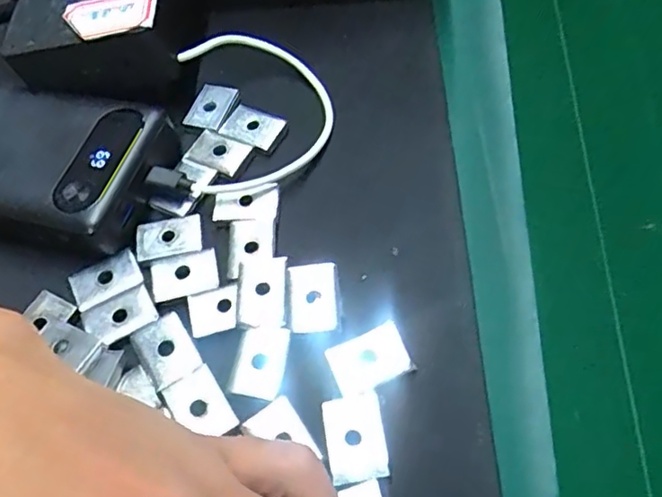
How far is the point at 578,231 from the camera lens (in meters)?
0.49

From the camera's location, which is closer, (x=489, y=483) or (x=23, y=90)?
(x=489, y=483)

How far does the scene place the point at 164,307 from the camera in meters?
0.24

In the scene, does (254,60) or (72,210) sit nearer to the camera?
(72,210)

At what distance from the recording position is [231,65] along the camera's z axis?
31.2 centimetres

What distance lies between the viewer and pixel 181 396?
0.716 feet

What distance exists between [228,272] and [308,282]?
3.6 centimetres

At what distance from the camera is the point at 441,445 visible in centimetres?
20.7

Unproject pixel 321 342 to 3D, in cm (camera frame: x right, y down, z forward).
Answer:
(-0.4, 3.5, 22.3)

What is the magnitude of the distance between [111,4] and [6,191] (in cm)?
9.9

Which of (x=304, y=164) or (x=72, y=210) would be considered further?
(x=304, y=164)

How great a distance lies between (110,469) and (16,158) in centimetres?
17.1

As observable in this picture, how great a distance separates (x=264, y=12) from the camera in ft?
1.16

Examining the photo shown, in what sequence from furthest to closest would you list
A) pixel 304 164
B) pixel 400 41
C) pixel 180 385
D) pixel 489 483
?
pixel 400 41
pixel 304 164
pixel 180 385
pixel 489 483

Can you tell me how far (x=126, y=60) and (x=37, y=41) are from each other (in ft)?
0.14

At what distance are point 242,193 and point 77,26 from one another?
0.11 meters

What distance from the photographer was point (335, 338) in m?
0.22

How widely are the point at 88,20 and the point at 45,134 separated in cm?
5.7

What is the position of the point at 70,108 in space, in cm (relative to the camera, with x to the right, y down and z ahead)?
(-12.2, -6.5, 27.8)

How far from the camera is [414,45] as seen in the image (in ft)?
1.00

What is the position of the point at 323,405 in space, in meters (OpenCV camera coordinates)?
(-0.003, 0.056, 0.209)

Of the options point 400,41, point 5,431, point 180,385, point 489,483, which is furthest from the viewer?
point 400,41

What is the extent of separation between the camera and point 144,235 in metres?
0.26
